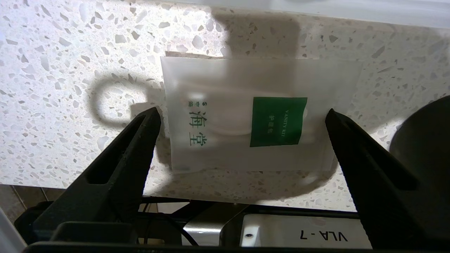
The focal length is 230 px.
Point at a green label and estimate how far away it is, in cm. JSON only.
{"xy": [277, 118], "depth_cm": 12.4}
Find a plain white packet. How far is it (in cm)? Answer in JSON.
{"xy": [213, 87], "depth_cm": 11.7}
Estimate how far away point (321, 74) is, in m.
0.115
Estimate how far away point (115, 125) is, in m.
0.137
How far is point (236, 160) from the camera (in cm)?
14.1
